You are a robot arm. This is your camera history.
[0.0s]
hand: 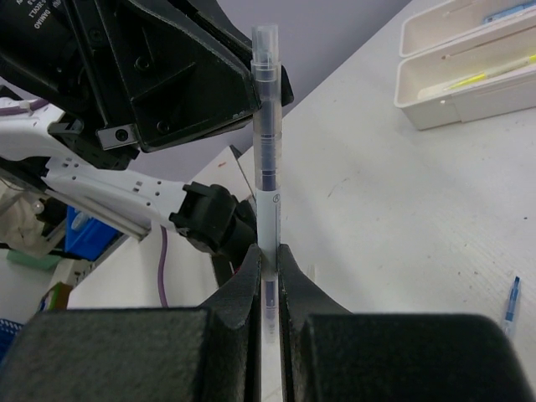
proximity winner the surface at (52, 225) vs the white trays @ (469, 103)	The white trays @ (469, 103).
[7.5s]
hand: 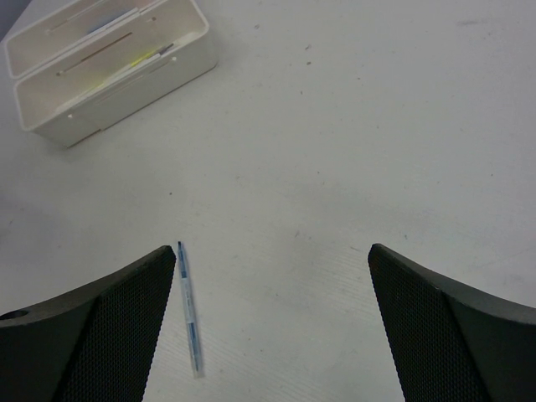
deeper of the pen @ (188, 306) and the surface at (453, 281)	The pen @ (188, 306).
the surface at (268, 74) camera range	442 millimetres.
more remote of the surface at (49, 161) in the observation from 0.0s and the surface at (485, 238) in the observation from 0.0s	The surface at (49, 161) in the observation from 0.0s.
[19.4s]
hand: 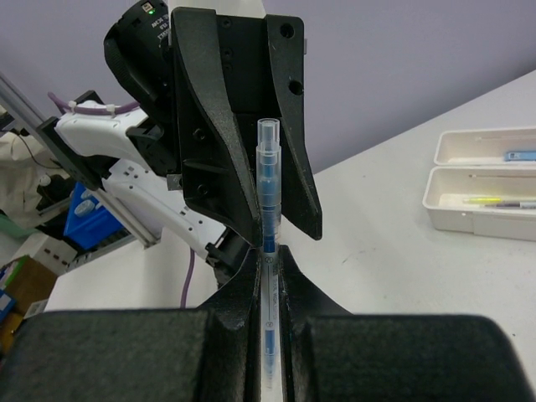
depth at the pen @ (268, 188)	123 millimetres.
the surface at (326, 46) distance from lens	646 millimetres.
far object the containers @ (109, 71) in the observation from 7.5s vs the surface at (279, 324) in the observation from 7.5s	The containers @ (109, 71) in the observation from 7.5s.
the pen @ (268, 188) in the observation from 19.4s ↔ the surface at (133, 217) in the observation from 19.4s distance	723 millimetres.
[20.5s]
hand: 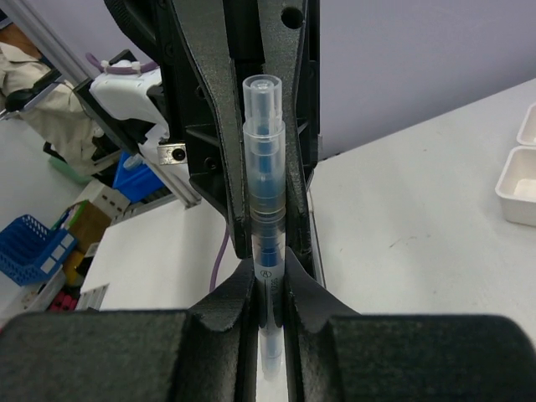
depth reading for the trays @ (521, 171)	471 millimetres.
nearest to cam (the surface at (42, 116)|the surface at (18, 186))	The surface at (42, 116).
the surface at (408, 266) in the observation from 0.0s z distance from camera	385 millimetres.
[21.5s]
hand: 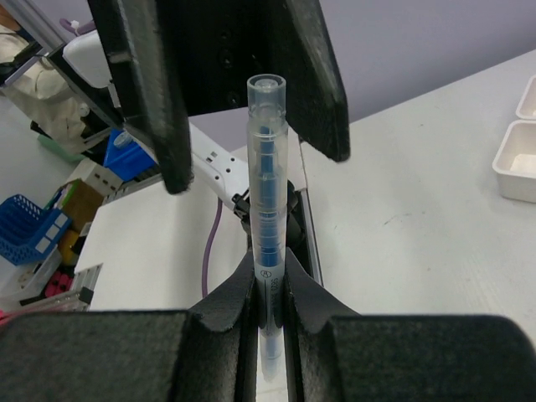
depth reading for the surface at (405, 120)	618 millimetres.
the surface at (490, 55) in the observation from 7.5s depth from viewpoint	386 millimetres.
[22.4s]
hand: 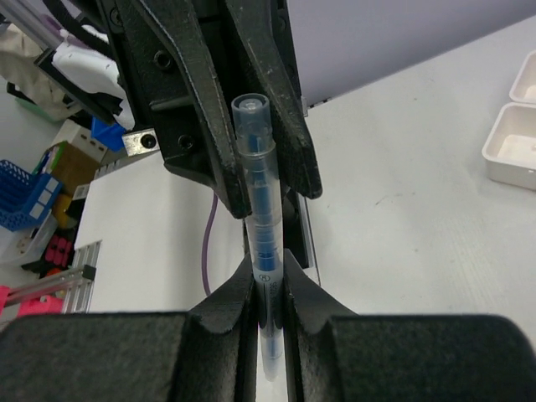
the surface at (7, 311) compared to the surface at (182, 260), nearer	The surface at (182, 260).
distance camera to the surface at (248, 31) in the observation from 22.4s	92 millimetres.
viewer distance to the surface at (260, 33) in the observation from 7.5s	471 millimetres.
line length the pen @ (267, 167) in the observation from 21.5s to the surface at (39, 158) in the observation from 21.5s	2955 millimetres.
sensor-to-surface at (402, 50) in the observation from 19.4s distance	677 millimetres.
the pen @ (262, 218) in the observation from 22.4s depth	90 millimetres.
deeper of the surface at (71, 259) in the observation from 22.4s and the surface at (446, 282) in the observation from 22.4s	The surface at (71, 259) in the observation from 22.4s.
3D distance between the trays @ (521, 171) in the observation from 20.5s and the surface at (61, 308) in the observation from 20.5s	2382 millimetres.
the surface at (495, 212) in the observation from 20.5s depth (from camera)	473 millimetres.
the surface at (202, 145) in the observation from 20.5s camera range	135 millimetres.
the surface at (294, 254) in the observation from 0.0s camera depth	499 millimetres.
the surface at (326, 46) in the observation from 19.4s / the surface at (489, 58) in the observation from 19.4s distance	384 millimetres.
